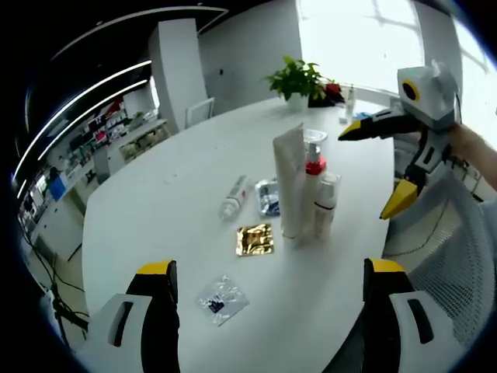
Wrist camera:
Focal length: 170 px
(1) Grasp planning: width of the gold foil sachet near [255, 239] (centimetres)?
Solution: Roughly 6 cm
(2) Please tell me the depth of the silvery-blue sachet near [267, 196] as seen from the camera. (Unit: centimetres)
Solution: Roughly 36 cm
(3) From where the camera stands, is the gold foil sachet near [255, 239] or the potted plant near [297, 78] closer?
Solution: The gold foil sachet
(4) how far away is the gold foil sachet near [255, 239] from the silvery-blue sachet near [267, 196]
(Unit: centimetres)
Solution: Roughly 11 cm
